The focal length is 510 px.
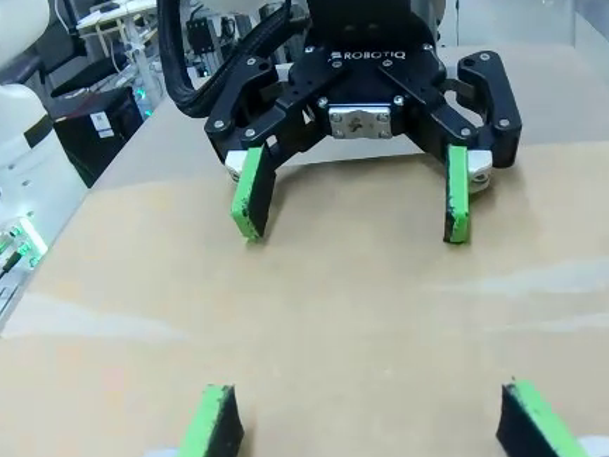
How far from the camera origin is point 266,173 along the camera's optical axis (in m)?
0.237

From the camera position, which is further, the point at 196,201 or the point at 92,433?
the point at 196,201

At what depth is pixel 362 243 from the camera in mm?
203

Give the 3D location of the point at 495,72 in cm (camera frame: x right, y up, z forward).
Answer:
(9.3, 7.8, 23.2)

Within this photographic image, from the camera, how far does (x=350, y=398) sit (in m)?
0.148

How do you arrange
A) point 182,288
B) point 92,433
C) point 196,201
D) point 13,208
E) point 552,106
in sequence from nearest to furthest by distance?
point 92,433, point 182,288, point 196,201, point 552,106, point 13,208

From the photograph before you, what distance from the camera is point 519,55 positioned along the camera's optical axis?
2.003 feet

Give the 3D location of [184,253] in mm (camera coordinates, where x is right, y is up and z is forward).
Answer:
(-53, -11, 220)

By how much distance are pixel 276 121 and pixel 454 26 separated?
3004 millimetres

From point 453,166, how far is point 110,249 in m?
0.163

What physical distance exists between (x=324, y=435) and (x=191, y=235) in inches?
4.73

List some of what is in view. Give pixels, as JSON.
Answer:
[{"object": "bare grey floor", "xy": [561, 16]}]

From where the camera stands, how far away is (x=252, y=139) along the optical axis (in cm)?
23.7

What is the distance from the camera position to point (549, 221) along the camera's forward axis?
0.186 metres

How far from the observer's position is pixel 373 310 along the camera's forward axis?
0.174 meters

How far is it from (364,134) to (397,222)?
56mm

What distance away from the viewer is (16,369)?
187 mm

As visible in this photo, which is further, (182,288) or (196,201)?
(196,201)
